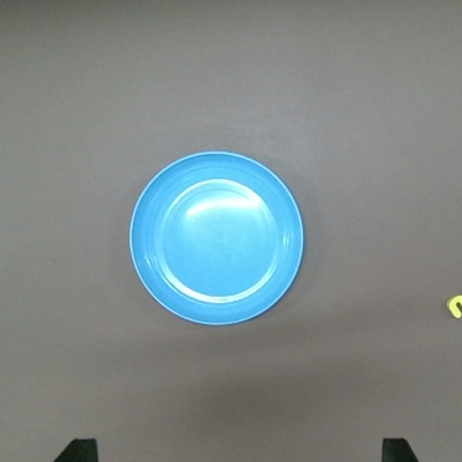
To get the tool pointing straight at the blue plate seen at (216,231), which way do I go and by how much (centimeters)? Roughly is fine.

Jog 5 cm to the left and 7 cm up.

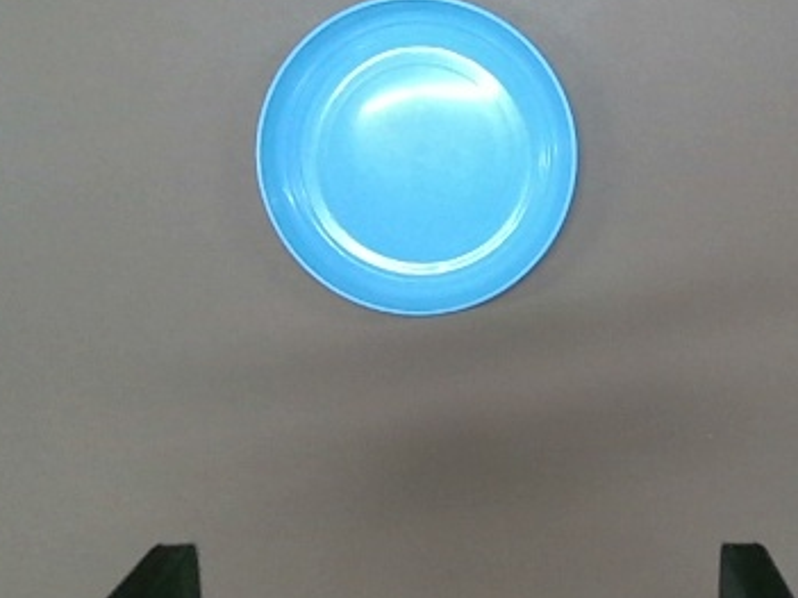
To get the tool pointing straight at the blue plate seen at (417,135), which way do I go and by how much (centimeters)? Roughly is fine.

Jog 5 cm to the left and 9 cm up.

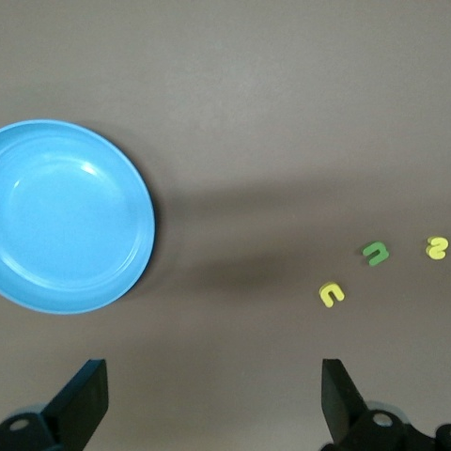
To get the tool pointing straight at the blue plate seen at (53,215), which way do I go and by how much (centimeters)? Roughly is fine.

Jog 18 cm to the left and 6 cm up.

